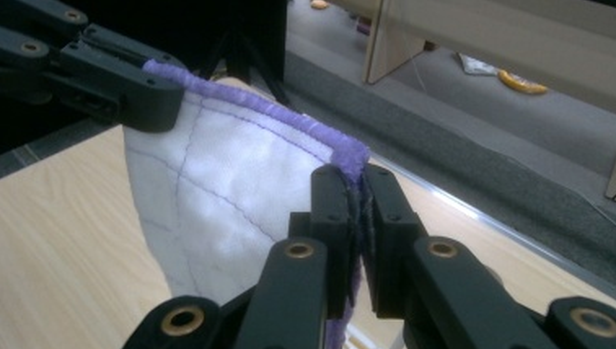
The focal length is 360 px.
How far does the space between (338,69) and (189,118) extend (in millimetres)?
1867

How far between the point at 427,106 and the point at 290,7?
4.340ft

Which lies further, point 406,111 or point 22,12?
point 406,111

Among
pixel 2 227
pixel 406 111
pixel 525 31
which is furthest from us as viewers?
pixel 406 111

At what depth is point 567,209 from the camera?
1309 millimetres

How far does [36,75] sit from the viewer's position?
0.385ft

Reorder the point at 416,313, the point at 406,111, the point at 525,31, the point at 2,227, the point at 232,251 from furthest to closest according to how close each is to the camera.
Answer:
the point at 406,111 → the point at 525,31 → the point at 2,227 → the point at 232,251 → the point at 416,313

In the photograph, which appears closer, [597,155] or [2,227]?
[2,227]

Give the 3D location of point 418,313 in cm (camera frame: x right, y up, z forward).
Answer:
(2.2, -2.7, 6.9)

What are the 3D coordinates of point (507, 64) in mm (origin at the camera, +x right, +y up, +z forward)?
(793, 437, 1373)

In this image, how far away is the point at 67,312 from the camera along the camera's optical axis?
363 millimetres

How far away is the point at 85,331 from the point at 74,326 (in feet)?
0.04

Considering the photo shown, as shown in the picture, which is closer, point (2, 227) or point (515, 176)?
point (2, 227)

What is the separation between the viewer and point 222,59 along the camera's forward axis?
1632mm

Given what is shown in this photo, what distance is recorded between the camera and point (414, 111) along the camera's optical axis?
66.28 inches

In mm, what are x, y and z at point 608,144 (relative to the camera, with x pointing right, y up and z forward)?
(1387, 139, 1589)

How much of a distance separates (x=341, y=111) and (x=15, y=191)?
4.444 ft

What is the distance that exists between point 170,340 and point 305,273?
2.3cm

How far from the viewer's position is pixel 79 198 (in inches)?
18.12

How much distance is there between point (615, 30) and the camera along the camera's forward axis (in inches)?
43.26

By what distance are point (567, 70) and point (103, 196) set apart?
4.896 feet

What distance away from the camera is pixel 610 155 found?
1.53 meters

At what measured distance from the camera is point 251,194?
0.12m
